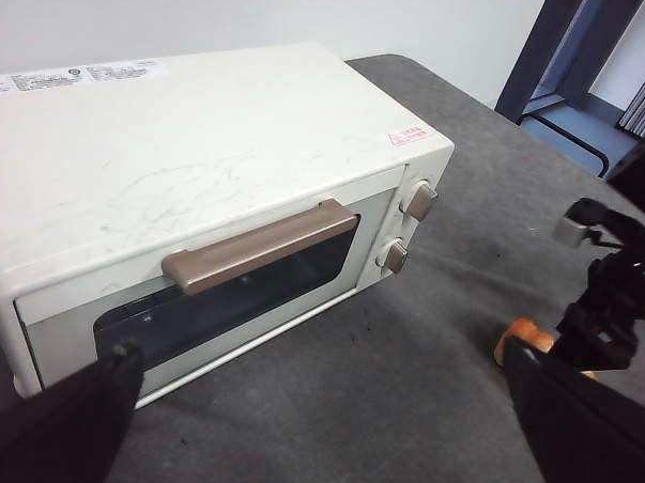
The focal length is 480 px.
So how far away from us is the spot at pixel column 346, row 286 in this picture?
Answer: 50.3 centimeters
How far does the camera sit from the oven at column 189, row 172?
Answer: 32.3 centimeters
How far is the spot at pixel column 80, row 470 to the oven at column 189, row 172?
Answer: 24.8 centimeters
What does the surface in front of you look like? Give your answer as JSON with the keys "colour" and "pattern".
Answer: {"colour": "dark grey", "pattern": "mostly plain"}
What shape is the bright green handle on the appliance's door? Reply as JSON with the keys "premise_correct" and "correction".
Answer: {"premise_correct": false, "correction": "The door handle is brown, not bright green, and it is a long bar."}
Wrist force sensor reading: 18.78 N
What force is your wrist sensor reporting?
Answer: My wrist sensor is reporting a force of 18.78 N.
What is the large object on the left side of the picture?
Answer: It is a white toaster oven.
